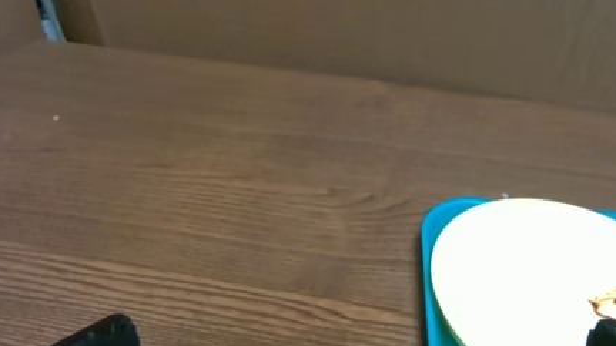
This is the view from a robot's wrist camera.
The nearer to the camera, of the point at column 150, row 202 and the yellow-green plate seen at column 575, row 303, is the yellow-green plate seen at column 575, row 303.
The point at column 72, row 308 lies at roughly 30cm from the camera.
Along the optical axis, the point at column 608, row 30 lies beyond the point at column 511, row 341 by 23cm.
The depth at the point at column 395, row 17 is 56cm.
Straight-line distance, the yellow-green plate seen at column 575, row 303 to the point at column 608, row 30: 37cm.
Seen from the camera, the point at column 308, row 113 lies at a depth of 53cm.
Measured point to point, the point at column 150, row 202 and the point at column 308, row 113 are 21cm apart.
